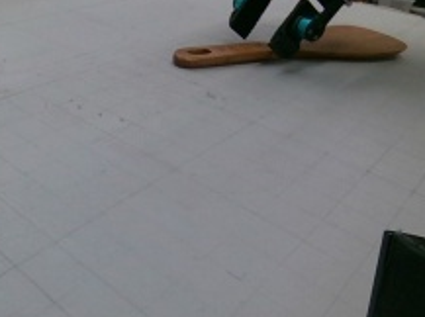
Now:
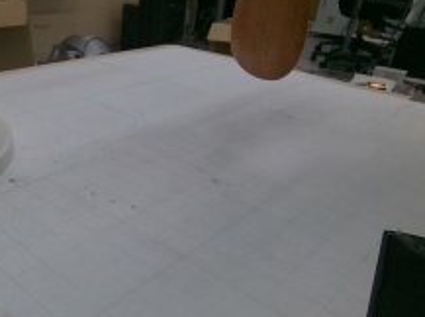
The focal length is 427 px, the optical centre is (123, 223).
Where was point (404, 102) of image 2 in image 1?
[415, 20]
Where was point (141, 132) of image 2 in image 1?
[132, 45]
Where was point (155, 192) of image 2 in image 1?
[146, 106]
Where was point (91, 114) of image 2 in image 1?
[77, 27]
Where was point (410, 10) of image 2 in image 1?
out of view
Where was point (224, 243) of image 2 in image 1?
[218, 156]
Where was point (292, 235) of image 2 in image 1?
[291, 149]
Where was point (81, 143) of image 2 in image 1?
[66, 56]
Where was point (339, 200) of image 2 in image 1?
[342, 116]
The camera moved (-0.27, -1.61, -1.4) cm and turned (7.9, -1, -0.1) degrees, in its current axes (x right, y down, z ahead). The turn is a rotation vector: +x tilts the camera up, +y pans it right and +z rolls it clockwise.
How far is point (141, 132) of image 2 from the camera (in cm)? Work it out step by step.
Match in image 1: (132, 45)
Lens distortion: small
With the camera's turn undone = (132, 45) rotated by (-7.9, 1, 0.1) degrees = (139, 111)
Parallax in y = 111 − 132 = -21 px
Pixels from centre = 111 − 223 = -112 px
Depth = (focal length × move down − pixels from centre × move ahead) ÷ parallax = (427 × (-1.61) − (-112) × (-1.4)) ÷ (-21) = (-687.47 − 156.8) ÷ (-21) = -844.27 ÷ (-21) = 40.2 cm
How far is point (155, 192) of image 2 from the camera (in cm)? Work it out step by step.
Match in image 1: (146, 106)
Lens distortion: small
With the camera's turn undone = (146, 106) rotated by (-7.9, 1, 0.1) degrees = (153, 167)
Parallax in y = 167 − 192 = -25 px
Pixels from centre = 167 − 223 = -56 px
Depth = (focal length × move down − pixels from centre × move ahead) ÷ parallax = (427 × (-1.61) − (-56) × (-1.4)) ÷ (-25) = (-687.47 − 78.4) ÷ (-25) = -765.87 ÷ (-25) = 30.6 cm
